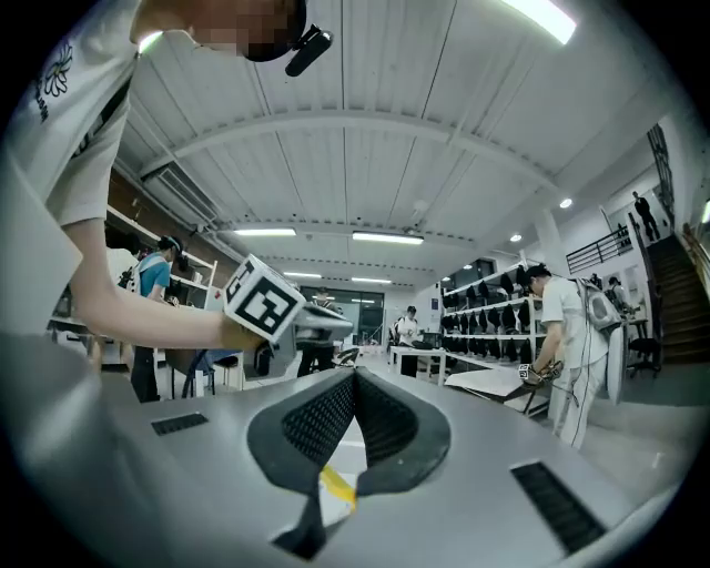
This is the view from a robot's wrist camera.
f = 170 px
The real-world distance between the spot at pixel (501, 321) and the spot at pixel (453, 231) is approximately 181 centimetres.
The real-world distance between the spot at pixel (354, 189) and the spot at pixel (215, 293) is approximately 315 centimetres.
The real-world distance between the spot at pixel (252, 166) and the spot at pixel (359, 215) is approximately 176 centimetres.
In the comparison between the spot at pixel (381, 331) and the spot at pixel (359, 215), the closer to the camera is the spot at pixel (359, 215).
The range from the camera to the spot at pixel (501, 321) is 172 centimetres.
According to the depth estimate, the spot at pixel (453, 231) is 277 centimetres from the camera.
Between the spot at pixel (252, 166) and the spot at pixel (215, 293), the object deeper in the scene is the spot at pixel (215, 293).
